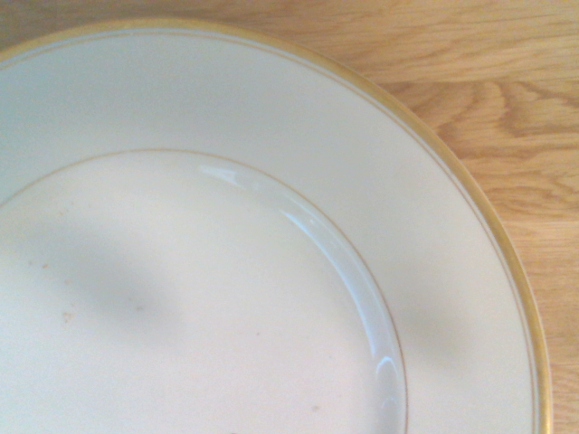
Q: Tell me the distance from the viewpoint to the spot at pixel (90, 103). Report lengths in meters. Roughly is fine.
A: 0.20
Q: What depth would a depth sensor at the camera report for the spot at pixel (51, 297)? Report lengths in meters. Roughly is fine.
A: 0.21
Q: Can you tell how far the spot at pixel (108, 71) is from the camera? Report lengths in meters. Roughly is fine.
A: 0.19
Q: What's the depth to the spot at pixel (383, 48)? Report lengths in meters. Roughly is fine.
A: 0.21
